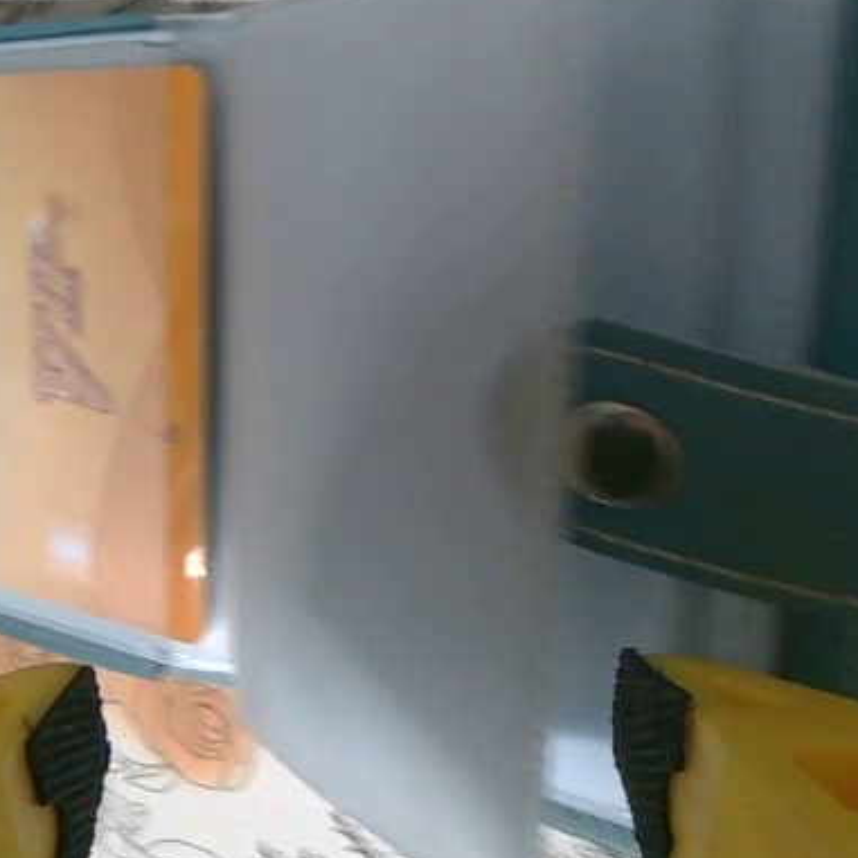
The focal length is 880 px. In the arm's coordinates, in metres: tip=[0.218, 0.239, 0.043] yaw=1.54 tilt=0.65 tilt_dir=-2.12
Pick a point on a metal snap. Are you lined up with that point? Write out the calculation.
Metal snap: pixel (624, 460)
Where the gripper would land if it went straight down: (419, 651)
Offset right in the image ≈ 0.022 m
Offset up in the image ≈ 0.025 m
Image right, in the arm's axes = (cos(yaw), sin(yaw)) = (cos(1.54), sin(1.54)) = (0.031, 1.000)
Image up, in the arm's axes = (-sin(yaw), cos(yaw)) = (-1.000, 0.031)
Move = offset right × image right + offset up × image up = 0.022 × (0.031, 1.000) + 0.025 × (-1.000, 0.031) = (-0.024, 0.023) m
Target = tip + move = (0.218, 0.239) + (-0.024, 0.023) = (0.194, 0.262) m
Length of the move = √((-0.024)² + 0.023²) = 0.033 m
Lined up (within 0.02 m)? 0.033 ≥ 0.02, so no
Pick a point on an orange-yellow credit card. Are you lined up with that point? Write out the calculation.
Orange-yellow credit card: pixel (68, 206)
Where the gripper would land if it went straight down: (419, 651)
Offset right in the image ≈ -0.062 m
Offset up in the image ≈ 0.054 m
Image right, in the arm's axes = (cos(yaw), sin(yaw)) = (cos(1.54), sin(1.54)) = (0.031, 1.000)
Image up, in the arm's axes = (-sin(yaw), cos(yaw)) = (-1.000, 0.031)
Move = offset right × image right + offset up × image up = -0.062 × (0.031, 1.000) + 0.054 × (-1.000, 0.031) = (-0.056, -0.060) m
Target = tip + move = (0.218, 0.239) + (-0.056, -0.060) = (0.162, 0.179) m
Length of the move = √((-0.056)² + (-0.060)²) = 0.082 m
Lined up (within 0.02 m)? 0.082 ≥ 0.02, so no
